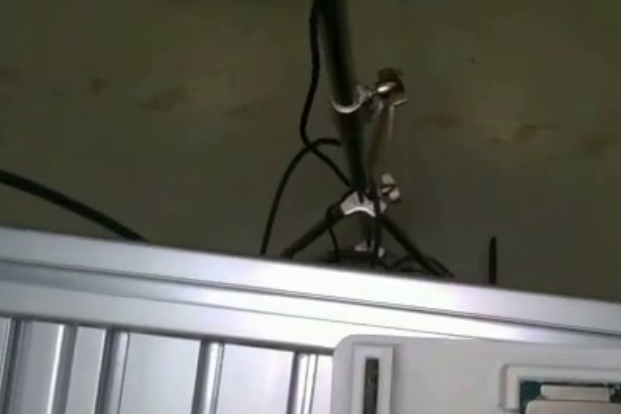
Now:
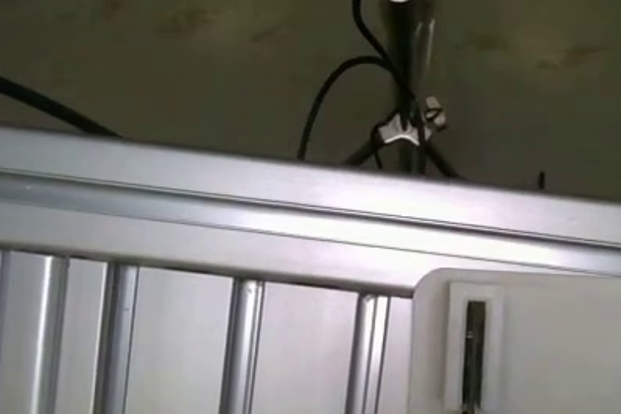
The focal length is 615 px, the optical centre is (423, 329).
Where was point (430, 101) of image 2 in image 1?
[385, 178]
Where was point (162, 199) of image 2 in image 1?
[148, 283]
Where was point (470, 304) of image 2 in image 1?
[368, 360]
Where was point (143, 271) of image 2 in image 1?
[133, 336]
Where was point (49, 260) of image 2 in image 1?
[61, 328]
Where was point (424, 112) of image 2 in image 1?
[379, 188]
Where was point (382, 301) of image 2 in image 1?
[312, 358]
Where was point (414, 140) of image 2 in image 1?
[371, 212]
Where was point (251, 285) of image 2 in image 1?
[214, 346]
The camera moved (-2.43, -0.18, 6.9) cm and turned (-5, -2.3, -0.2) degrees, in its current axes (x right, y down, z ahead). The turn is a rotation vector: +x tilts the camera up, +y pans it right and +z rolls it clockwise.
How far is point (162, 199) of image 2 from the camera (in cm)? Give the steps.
Match in image 1: (148, 283)
Lens distortion: small
Without the rotation = (148, 283) rotated by (5, 2.3, 0.2) degrees = (175, 229)
Shift in y = 229 - 199 = 30 px
Pixels from centre = 229 - 329 = -100 px
Depth = (focal length * move down - pixels from centre * move ahead) / shift = (615 * (-0.18) - (-100) * 6.9) / 30 = (-110.7 - (-690)) / 30 = 579.3 / 30 = 19.3 cm
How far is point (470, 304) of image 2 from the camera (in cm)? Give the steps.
Match in image 1: (368, 360)
Lens distortion: small
Without the rotation = (368, 360) rotated by (5, 2.3, 0.2) degrees = (393, 306)
Shift in x = 393 - 470 = -77 px
Pixels from centre = 393 - 423 = -30 px
Depth = (focal length * move right - pixels from centre * move ahead) / shift = (615 * (-2.43) - (-30) * 6.9) / (-77) = (-1494.45 - (-207)) / (-77) = -1287.45 / (-77) = 16.7 cm
